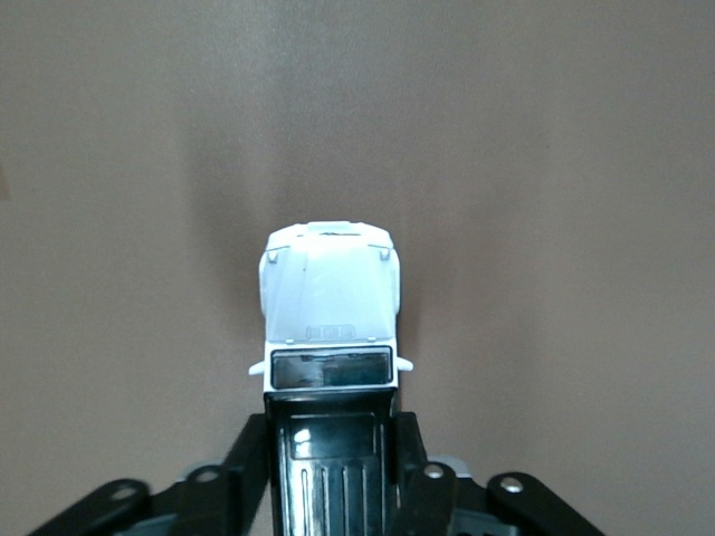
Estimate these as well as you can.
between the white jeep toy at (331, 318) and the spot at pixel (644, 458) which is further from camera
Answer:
The spot at pixel (644, 458)
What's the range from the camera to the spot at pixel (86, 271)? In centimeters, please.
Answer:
17.2 cm
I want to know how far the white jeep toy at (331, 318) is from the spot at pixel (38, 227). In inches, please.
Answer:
4.8 in
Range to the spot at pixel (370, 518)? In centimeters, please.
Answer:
14.2 cm
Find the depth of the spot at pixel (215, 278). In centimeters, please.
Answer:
17.6 cm
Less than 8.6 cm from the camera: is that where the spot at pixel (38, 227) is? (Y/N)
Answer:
N
